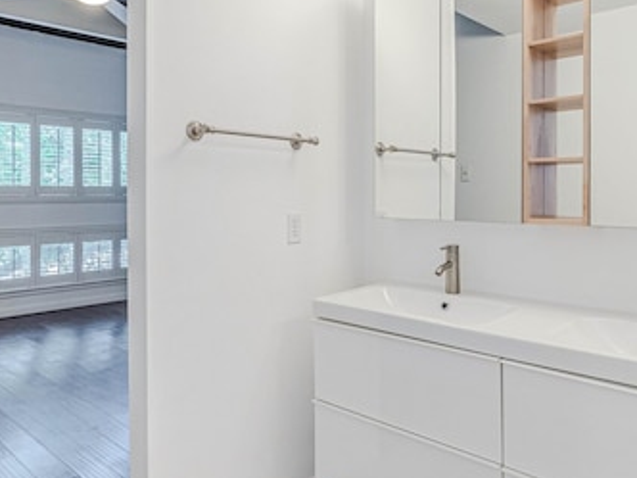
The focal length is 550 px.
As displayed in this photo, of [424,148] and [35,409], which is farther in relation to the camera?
[35,409]

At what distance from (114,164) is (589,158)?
5.51m

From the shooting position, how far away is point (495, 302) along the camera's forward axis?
77.7 inches

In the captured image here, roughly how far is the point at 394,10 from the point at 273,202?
3.17ft

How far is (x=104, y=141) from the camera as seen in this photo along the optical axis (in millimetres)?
6087

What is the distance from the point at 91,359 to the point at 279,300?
2.57m

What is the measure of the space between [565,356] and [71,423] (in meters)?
2.66

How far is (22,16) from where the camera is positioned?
4692 mm

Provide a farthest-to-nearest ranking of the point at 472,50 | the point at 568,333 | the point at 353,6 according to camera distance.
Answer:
1. the point at 353,6
2. the point at 472,50
3. the point at 568,333

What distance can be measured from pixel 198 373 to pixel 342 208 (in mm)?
936

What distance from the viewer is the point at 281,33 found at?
6.90 feet

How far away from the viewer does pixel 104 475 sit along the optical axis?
2561 millimetres

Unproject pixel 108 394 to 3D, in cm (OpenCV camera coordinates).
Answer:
(-129, 94, 348)

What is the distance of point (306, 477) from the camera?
7.69 feet

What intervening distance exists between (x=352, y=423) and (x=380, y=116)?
124 centimetres

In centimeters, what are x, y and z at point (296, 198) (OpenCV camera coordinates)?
(-9, -17, 224)

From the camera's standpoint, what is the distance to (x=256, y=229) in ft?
6.85

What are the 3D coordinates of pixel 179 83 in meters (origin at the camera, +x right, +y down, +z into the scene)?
(-0.46, -0.52, 1.80)

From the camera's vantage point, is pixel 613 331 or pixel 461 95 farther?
pixel 461 95

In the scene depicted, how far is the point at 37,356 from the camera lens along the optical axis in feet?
14.0

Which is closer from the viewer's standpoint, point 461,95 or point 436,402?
point 436,402

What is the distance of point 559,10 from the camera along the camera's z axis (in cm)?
178

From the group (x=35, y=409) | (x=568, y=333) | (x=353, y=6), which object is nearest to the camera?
(x=568, y=333)
